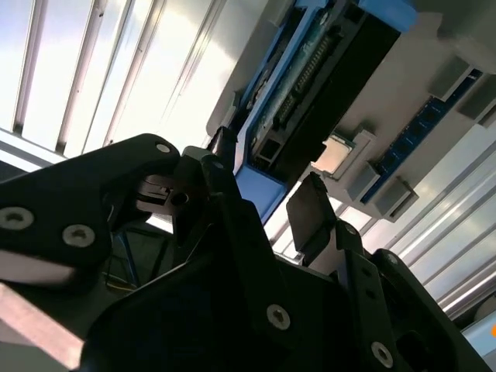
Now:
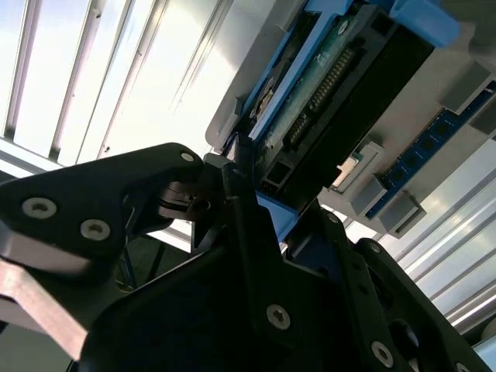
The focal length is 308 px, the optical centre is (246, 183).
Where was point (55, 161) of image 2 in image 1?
[61, 155]
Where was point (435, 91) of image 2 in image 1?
[422, 79]
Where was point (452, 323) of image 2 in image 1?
[445, 308]
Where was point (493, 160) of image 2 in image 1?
[480, 146]
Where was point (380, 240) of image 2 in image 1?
[374, 225]
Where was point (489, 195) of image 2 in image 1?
[477, 180]
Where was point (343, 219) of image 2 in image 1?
[338, 205]
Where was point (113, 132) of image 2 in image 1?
[116, 126]
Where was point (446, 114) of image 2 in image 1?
[434, 101]
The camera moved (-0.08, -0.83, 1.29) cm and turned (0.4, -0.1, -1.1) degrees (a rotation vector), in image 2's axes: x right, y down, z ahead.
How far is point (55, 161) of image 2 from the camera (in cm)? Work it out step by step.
Match in image 1: (61, 155)
Lens distortion: small
Without the rotation = (61, 155) rotated by (-0.4, 0.1, 1.1) degrees = (62, 154)
Disparity in x = 62 - 55 = 7 px, too small to triangulate
Depth ~ 28.7 cm
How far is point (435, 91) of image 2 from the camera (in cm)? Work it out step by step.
Match in image 1: (422, 79)
Lens distortion: small
Without the rotation = (422, 79) rotated by (-0.4, 0.1, 1.1) degrees = (424, 85)
Disparity in x = 424 - 435 = -11 px
Pixels from centre = 424 - 246 = 178 px
Depth = (focal length * move right - pixels from centre * move ahead) / disparity = (308 * (-0.08) - 178 * 1.29) / (-11) = (-24.64 - 229.62) / (-11) = -254.26 / (-11) = 23.1 cm
